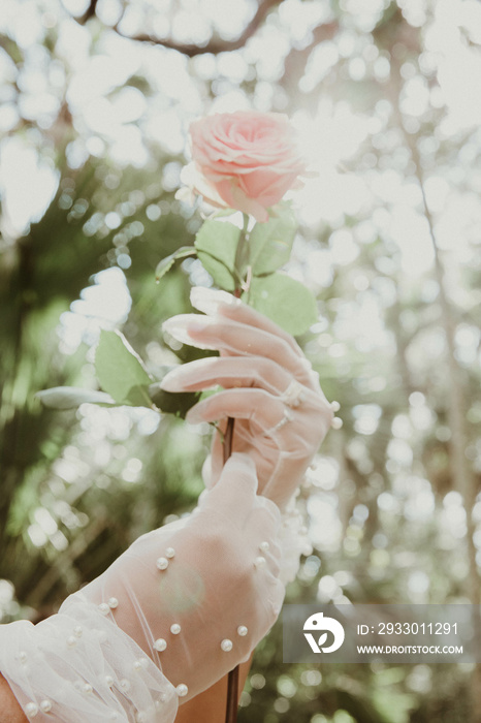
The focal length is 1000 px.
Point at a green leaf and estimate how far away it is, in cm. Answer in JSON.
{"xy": [72, 397], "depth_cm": 67.8}
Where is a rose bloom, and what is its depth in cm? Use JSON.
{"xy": [244, 160], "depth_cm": 62.1}
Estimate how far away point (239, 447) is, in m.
0.66
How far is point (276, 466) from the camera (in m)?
0.64
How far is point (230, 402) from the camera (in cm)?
62.5
